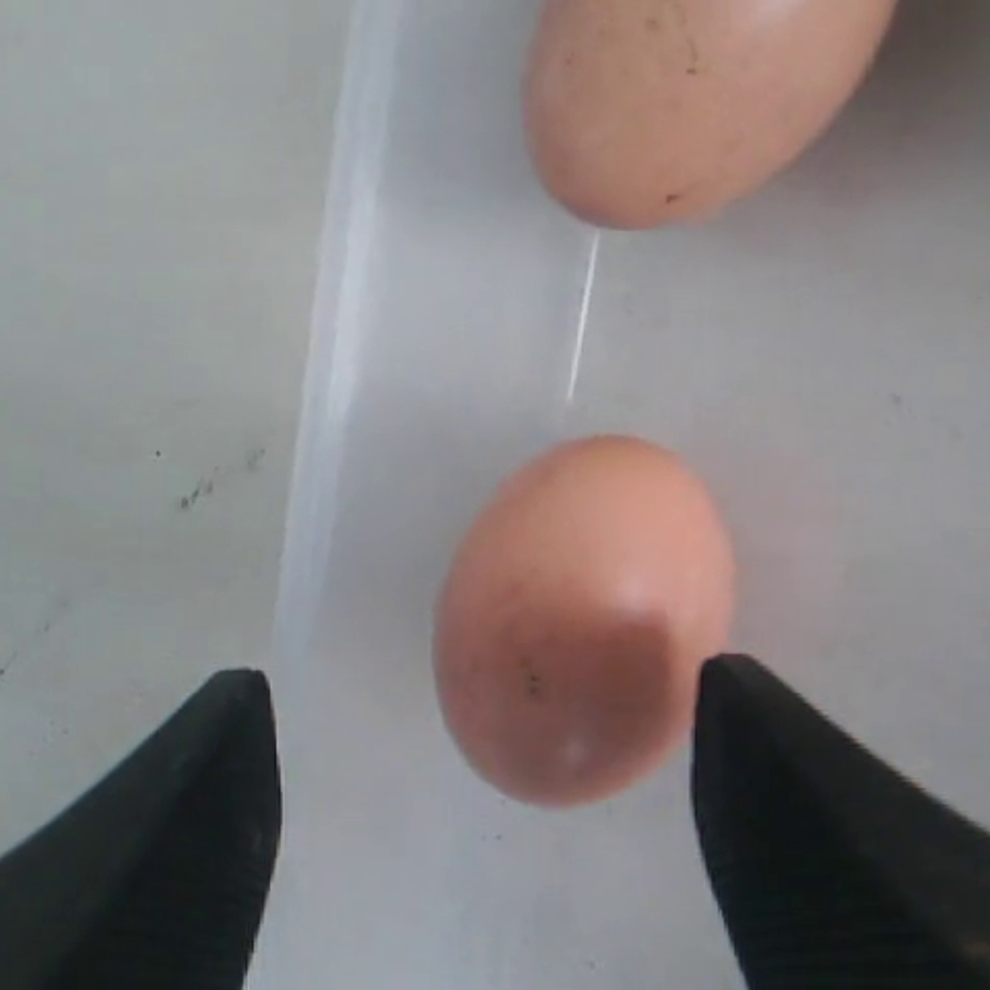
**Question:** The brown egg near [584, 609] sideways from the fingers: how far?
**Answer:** Close to 1.4 cm right.

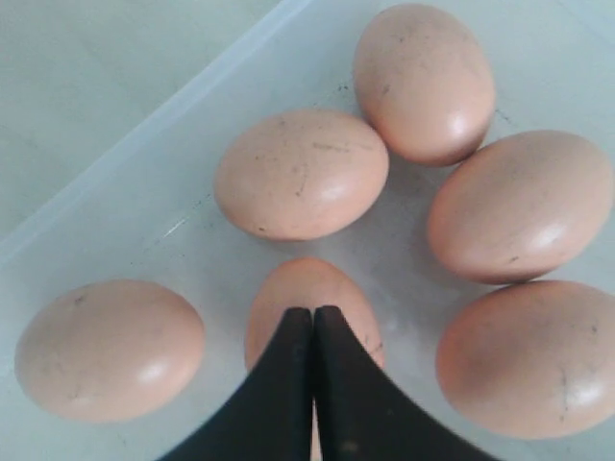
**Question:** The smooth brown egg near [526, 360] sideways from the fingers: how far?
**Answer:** Close to 5.4 cm right.

